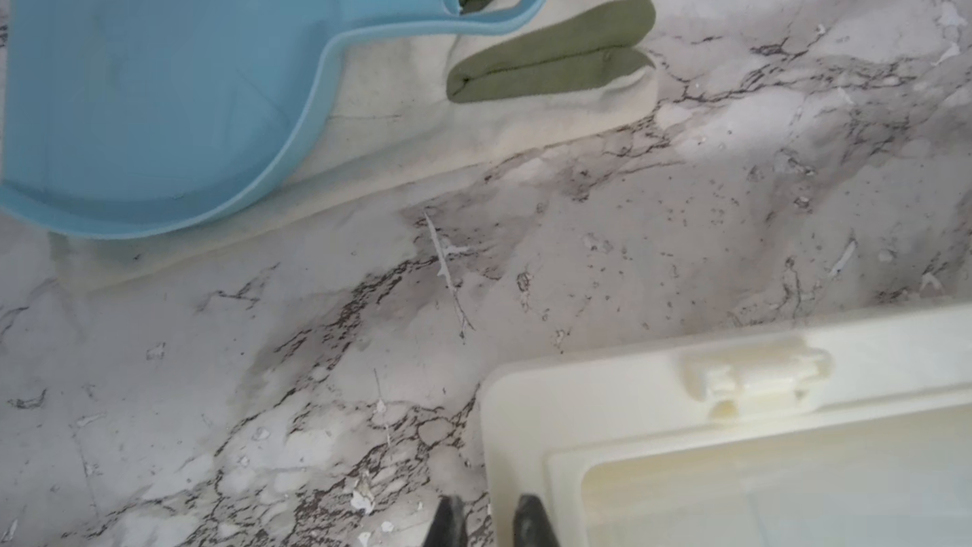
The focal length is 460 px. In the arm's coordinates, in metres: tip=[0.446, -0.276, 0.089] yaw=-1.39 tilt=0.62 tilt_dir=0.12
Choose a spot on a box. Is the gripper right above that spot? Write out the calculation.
Box: at (812, 378)
Spot straight below the gripper: (474, 434)
Offset right in the image ≈ 0.072 m
Offset up in the image ≈ 0.026 m
Image right, in the arm's axes = (cos(yaw), sin(yaw)) = (cos(-1.39), sin(-1.39)) = (0.180, -0.984)
Image up, in the arm's axes = (-sin(yaw), cos(yaw)) = (0.984, 0.180)
Move = offset right × image right + offset up × image up = 0.072 × (0.180, -0.984) + 0.026 × (0.984, 0.180) = (0.039, -0.066) m
New position = tip + move = (0.446, -0.276) + (0.039, -0.066) = (0.485, -0.342) m
Distance to move = √(0.039² + (-0.066)²) = 0.077 m
Lined up (within 0.02 m)? 0.077 ≥ 0.02, so no
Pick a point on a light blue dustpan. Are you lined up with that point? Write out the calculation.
Light blue dustpan: at (162, 45)
Spot straight below the gripper: (474, 434)
Offset right in the image ≈ -0.117 m
Offset up in the image ≈ 0.136 m
Image right, in the arm's axes = (cos(yaw), sin(yaw)) = (cos(-1.39), sin(-1.39)) = (0.180, -0.984)
Image up, in the arm's axes = (-sin(yaw), cos(yaw)) = (0.984, 0.180)
Move = offset right × image right + offset up × image up = -0.117 × (0.180, -0.984) + 0.136 × (0.984, 0.180) = (0.113, 0.140) m
New position = tip + move = (0.446, -0.276) + (0.113, 0.140) = (0.559, -0.136) m
Distance to move = √(0.113² + 0.140²) = 0.180 m
Lined up (within 0.02 m)? 0.180 ≥ 0.02, so no
